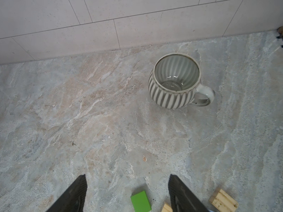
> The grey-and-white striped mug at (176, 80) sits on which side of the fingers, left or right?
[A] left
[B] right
B
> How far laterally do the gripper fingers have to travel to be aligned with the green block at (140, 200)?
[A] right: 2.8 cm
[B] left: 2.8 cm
A
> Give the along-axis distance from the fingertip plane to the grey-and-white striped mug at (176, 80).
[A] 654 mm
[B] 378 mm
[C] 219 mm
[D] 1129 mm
C
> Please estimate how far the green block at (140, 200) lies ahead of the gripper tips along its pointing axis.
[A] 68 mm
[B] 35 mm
A
